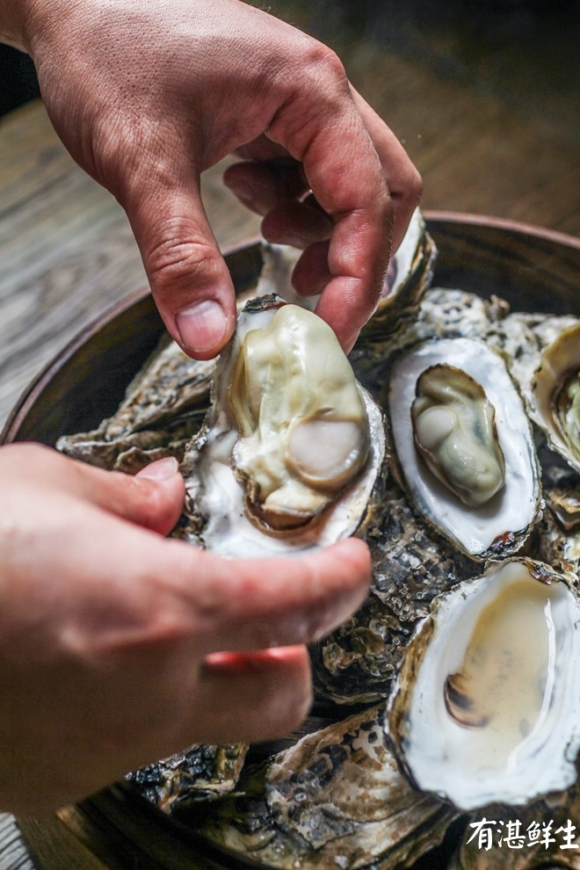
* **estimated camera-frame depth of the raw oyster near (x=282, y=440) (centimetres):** 34.8
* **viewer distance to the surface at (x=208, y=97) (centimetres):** 37.7
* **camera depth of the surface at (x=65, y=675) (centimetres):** 27.2
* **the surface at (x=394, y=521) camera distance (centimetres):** 39.5
